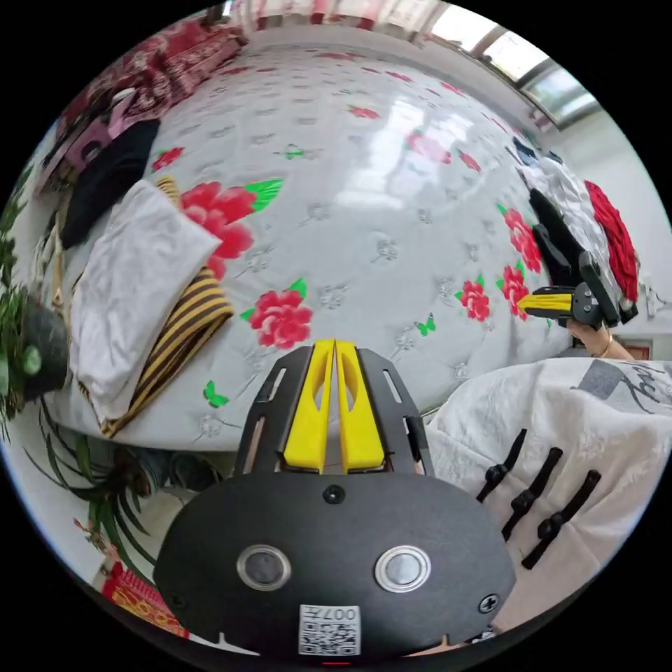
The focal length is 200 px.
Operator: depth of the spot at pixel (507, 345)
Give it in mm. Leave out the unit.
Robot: 272
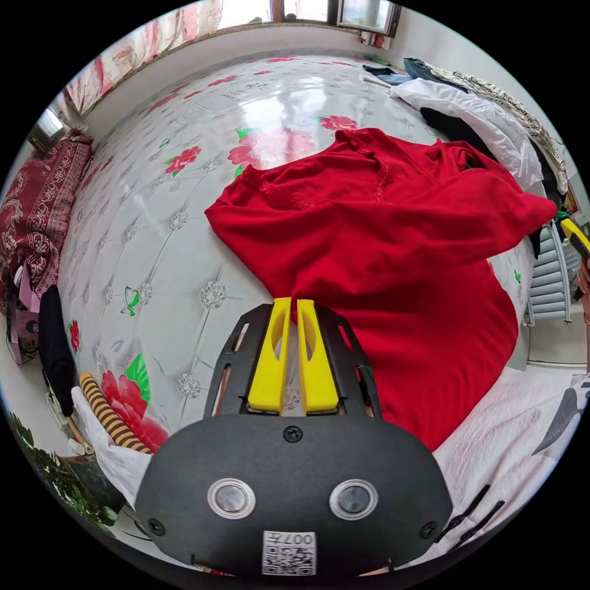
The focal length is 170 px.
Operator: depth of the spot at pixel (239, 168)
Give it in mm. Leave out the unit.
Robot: 190
